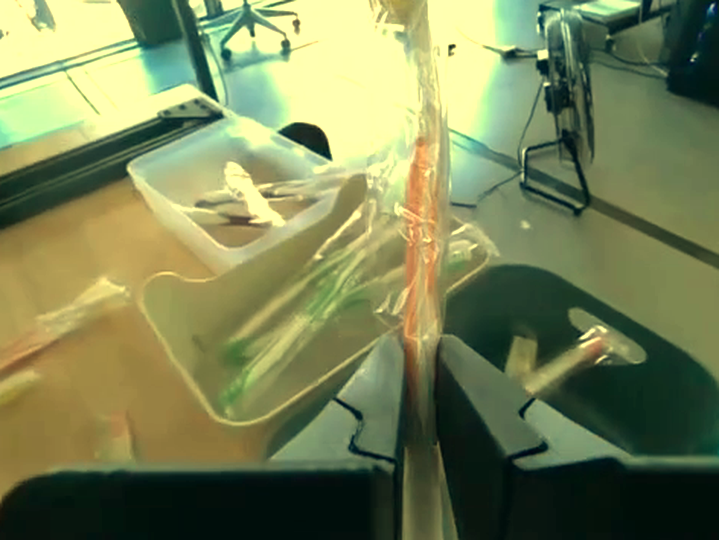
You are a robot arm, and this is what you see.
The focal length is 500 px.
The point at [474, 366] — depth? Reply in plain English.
Its depth is about 0.09 m.
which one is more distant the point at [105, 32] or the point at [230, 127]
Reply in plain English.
The point at [105, 32], I'd say.
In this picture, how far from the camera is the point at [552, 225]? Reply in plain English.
Around 1.73 m.
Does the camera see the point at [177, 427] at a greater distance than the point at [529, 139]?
No
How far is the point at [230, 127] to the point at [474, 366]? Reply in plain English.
Just about 0.47 m.
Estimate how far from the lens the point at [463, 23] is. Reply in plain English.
Roughly 3.13 m from the viewpoint.
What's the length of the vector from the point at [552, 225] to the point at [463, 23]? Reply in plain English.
Around 1.99 m.
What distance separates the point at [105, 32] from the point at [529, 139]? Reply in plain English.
Just about 2.74 m.
